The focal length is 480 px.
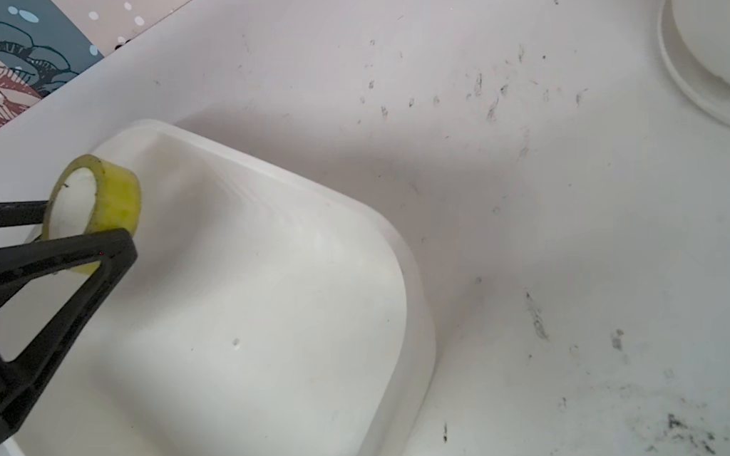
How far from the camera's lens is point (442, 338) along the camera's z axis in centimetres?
23.4

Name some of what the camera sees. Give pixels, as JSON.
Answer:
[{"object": "storage box", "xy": [418, 328]}, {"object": "transparent tape", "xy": [115, 198]}]

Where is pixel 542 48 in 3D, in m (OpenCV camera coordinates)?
(0.102, -0.097, 0.274)

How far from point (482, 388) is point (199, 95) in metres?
0.30

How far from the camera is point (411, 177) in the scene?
0.28 metres

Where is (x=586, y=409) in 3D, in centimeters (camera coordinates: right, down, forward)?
(9.2, 7.0, 20.0)

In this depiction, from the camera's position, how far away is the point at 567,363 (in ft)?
0.69

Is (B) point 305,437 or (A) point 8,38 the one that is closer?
(B) point 305,437

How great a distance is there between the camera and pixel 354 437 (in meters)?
0.23

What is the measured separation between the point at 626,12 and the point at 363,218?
19.1cm

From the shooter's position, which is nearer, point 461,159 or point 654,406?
point 654,406

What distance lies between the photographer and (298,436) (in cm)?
24.1

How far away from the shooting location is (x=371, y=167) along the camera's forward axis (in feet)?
0.95

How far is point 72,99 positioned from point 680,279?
0.51 meters

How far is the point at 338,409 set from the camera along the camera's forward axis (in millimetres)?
238

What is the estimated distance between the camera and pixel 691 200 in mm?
214

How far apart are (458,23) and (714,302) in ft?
0.67
